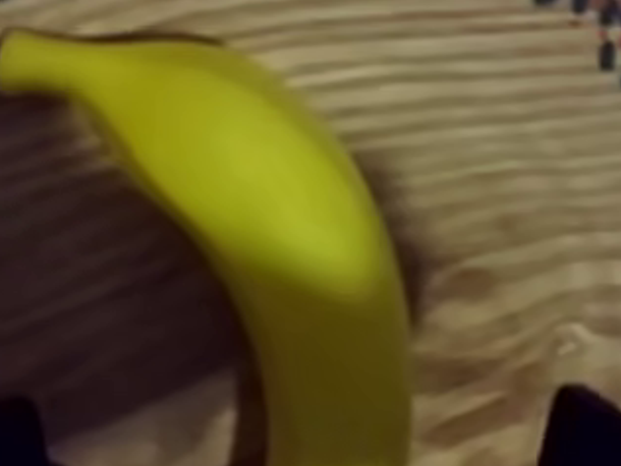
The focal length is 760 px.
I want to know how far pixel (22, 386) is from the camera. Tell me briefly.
Maybe 16.6 centimetres.
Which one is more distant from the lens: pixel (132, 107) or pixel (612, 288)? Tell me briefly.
Pixel (612, 288) is more distant.
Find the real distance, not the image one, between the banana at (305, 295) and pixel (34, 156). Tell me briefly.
Best guess: 6.5 centimetres.
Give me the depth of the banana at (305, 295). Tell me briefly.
14.3 centimetres from the camera.
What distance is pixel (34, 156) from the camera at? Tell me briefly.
Estimated at 15.4 centimetres.
